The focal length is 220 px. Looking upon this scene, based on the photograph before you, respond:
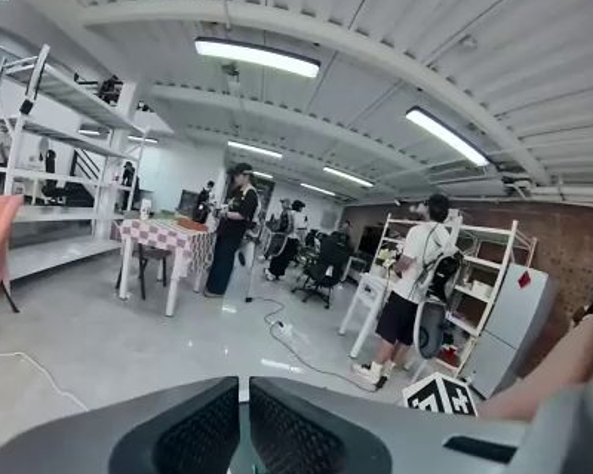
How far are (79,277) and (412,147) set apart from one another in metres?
4.98

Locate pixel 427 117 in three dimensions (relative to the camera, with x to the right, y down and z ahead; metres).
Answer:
(1.332, -1.192, 2.072)

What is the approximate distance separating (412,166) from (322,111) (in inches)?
74.61

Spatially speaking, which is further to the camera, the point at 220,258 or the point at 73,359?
the point at 220,258

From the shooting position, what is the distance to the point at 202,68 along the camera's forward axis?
8.453 ft

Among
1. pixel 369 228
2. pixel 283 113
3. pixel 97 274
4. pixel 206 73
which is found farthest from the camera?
pixel 369 228

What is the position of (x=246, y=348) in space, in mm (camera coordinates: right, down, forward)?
(-386, 925, 1666)

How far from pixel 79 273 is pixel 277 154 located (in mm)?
4105

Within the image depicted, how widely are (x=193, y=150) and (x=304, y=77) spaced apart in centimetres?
329.0

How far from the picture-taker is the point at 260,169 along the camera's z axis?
4.88m

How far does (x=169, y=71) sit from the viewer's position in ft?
8.64

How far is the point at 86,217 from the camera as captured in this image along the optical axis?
1869mm

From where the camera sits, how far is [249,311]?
2372 mm

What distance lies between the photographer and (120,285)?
5.234 ft

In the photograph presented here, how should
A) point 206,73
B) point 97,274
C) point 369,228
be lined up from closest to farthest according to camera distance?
point 97,274
point 206,73
point 369,228

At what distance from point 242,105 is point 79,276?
333.7 centimetres

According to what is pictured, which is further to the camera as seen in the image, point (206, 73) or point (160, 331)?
point (206, 73)

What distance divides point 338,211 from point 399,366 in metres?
3.54

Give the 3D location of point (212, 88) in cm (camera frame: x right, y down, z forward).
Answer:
(-120.8, -241.5, 310.8)

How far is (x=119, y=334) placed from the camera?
1187 mm

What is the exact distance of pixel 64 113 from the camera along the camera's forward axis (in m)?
2.55

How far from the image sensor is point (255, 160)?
485.1 centimetres
